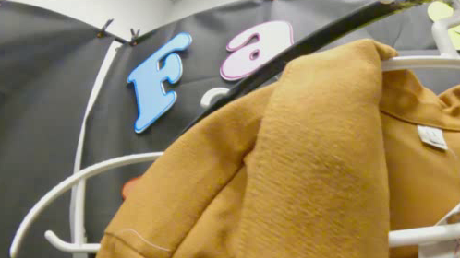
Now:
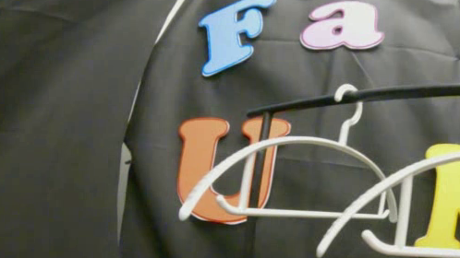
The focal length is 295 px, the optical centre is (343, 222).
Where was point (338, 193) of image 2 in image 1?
hidden
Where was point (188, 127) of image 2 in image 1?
[130, 188]
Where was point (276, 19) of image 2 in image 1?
[195, 59]
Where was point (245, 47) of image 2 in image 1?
[169, 94]
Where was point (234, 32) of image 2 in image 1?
[157, 82]
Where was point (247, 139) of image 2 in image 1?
hidden
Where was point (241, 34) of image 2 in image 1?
[164, 82]
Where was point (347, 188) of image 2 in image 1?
hidden
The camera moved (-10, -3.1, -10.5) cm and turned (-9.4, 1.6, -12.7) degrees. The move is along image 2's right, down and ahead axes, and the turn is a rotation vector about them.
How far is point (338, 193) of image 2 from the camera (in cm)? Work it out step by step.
In image 1: hidden, so can't triangulate
Estimated depth ~ 65.3 cm
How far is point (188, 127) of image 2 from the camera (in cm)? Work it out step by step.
In image 1: (130, 188)
Lens distortion: too large to triangulate
Estimated depth ~ 63.1 cm
